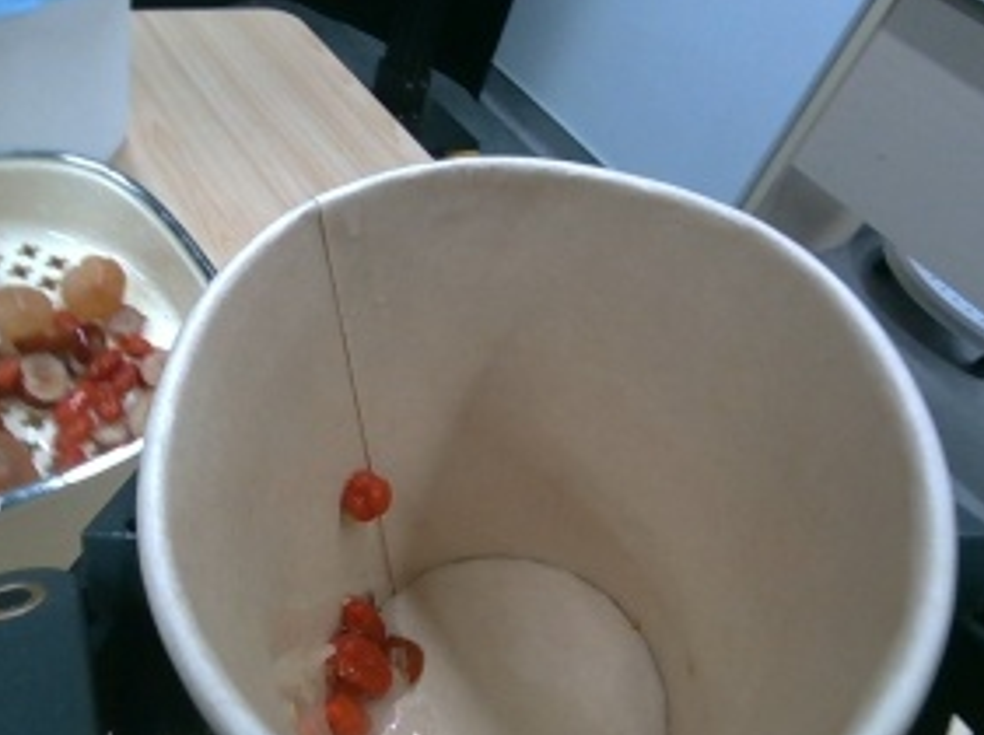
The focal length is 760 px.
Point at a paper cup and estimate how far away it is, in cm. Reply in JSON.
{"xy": [523, 334], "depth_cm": 11.9}
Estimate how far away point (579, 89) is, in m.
1.73
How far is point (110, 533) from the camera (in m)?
0.07
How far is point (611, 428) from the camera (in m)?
0.13
